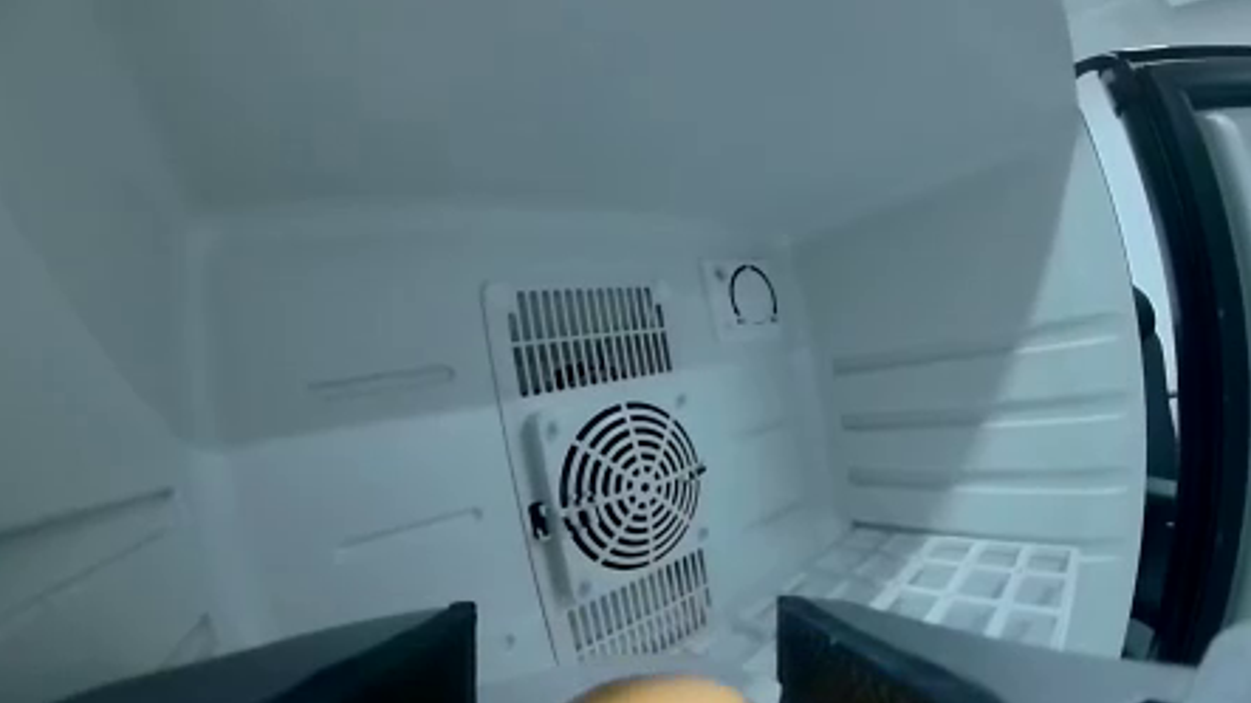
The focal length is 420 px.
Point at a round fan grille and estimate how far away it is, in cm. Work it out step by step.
Location: (631, 478)
Edges: (593, 559), (666, 413)
Size in the image = √((666 − 593)² + (559 − 413)²) = 163 px
Actual size ≈ 8.1 cm
Depth = focal length × actual size ÷ size in the image = 420 × 8.1 ÷ 163 = 20.9 cm
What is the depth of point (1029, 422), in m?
0.19
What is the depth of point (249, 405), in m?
0.12
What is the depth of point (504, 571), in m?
0.17
